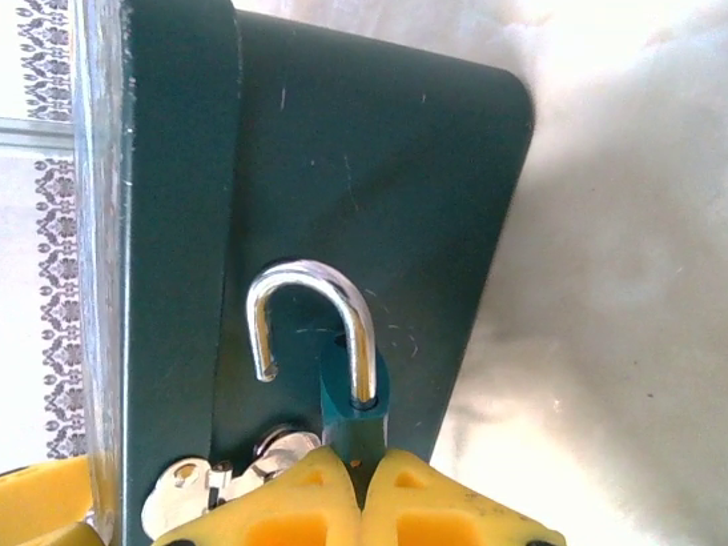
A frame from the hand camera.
Measured point to point, the silvery key seen at 196,486 and the small blue padlock seen at 356,410 are 3.9 cm apart.
For the silvery key seen at 196,486 versus the point at 702,368, the deeper object is the silvery key seen at 196,486.
Seen from the camera, the small blue padlock seen at 356,410 lies at a depth of 8.6 cm.
In this image, the depth of the point at 592,510 is roughly 9.5 cm.
